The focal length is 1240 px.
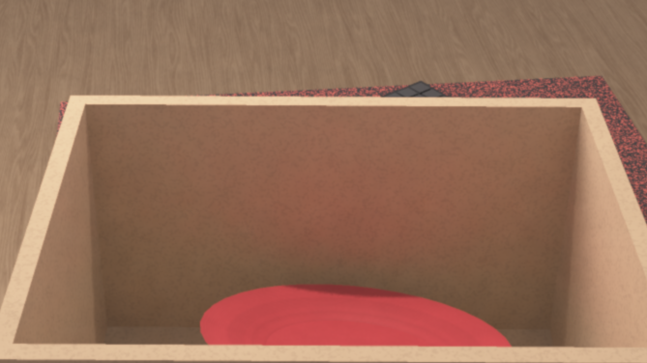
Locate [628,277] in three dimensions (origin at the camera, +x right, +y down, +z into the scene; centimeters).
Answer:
(19.6, 6.2, 80.5)

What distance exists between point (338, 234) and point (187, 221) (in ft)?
0.40

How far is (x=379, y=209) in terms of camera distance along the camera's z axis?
3.238 feet

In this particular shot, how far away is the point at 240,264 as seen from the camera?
39.96 inches

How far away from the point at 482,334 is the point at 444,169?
13.3 cm

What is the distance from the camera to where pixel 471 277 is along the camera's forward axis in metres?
1.02

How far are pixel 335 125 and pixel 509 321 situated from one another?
24.2 cm

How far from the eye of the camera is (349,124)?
0.94 metres

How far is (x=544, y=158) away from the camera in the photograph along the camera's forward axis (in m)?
0.96

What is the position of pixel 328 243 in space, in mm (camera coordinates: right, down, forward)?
(4, 50, 1005)

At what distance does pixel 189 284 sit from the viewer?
1.03 m

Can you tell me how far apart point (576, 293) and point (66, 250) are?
38.5 centimetres

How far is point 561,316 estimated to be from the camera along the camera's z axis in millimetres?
1009

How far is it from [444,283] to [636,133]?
40.9 centimetres

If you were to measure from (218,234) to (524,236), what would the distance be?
0.25 meters

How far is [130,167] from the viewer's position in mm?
962

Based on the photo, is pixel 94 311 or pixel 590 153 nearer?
pixel 590 153

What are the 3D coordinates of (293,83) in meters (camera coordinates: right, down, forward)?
(-0.067, -0.219, 2.772)

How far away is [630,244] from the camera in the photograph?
80.0 cm
